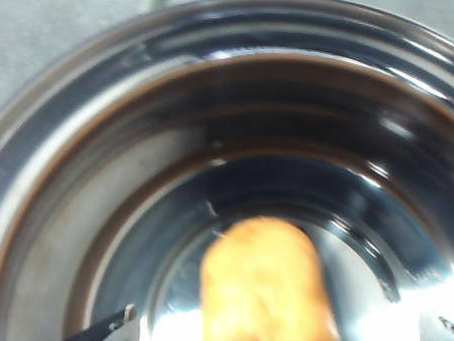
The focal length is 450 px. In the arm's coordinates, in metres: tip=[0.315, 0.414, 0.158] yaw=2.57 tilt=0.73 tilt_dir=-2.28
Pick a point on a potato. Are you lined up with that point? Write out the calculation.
Potato: pixel (271, 338)
Spot straight below the gripper: (267, 336)
Error right in the image ≈ 0.001 m
Error up in the image ≈ 0.000 m
Image right, in the arm's axes = (cos(yaw), sin(yaw)) = (cos(2.57), sin(2.57)) = (-0.841, 0.541)
Image up, in the arm's axes = (-sin(yaw), cos(yaw)) = (-0.541, -0.841)
Move = error right × image right + error up × image up = 0.001 × (-0.841, 0.541) + 0.000 × (-0.541, -0.841) = (-0.001, 0.001) m
Goal = tip + move = (0.315, 0.414) + (-0.001, 0.001) = (0.314, 0.415) m
Length of the move = √((-0.001)² + 0.001²) = 0.001 m
Lined up (within 0.02 m)? 0.001 < 0.02, so yes
